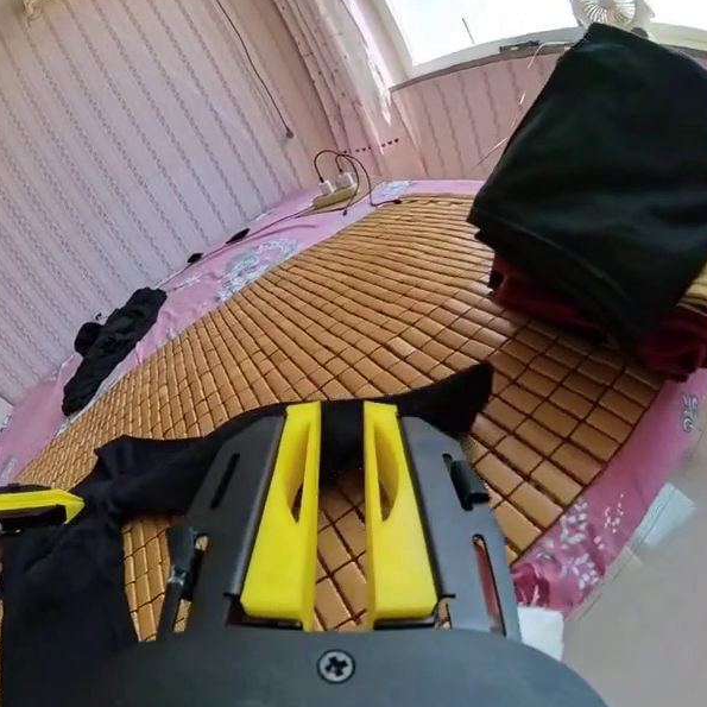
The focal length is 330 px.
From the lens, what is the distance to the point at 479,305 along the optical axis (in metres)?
0.469

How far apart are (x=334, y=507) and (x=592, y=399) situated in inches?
11.19

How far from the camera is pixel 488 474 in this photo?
0.909 feet

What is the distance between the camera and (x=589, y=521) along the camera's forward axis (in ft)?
0.714

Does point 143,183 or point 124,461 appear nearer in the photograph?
point 124,461

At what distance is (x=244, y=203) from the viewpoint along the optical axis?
196.1cm

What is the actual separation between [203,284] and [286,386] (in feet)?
3.081

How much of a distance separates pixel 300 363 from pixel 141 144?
6.399ft

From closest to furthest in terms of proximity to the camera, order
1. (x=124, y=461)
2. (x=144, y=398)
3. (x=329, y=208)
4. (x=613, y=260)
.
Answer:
(x=613, y=260) → (x=124, y=461) → (x=144, y=398) → (x=329, y=208)

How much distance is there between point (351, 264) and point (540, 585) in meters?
0.706

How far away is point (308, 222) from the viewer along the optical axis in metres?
1.294

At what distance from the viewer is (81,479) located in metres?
0.547

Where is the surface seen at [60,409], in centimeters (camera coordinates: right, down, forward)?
(-113.8, 17.0, 98.0)

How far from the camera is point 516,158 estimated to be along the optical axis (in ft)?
1.059

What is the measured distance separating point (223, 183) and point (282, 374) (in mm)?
1839

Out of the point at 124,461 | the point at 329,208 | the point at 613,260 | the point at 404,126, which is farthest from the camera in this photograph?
the point at 404,126

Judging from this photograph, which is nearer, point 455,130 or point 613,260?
point 613,260

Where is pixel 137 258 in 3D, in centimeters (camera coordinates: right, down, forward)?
(-128.8, -61.9, 175.1)

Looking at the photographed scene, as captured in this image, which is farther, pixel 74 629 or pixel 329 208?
pixel 329 208

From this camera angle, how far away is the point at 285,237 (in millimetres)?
1263

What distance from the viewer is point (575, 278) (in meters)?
0.257

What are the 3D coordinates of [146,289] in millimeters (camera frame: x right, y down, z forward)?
(-967, -333, 1401)

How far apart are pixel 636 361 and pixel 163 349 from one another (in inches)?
40.94
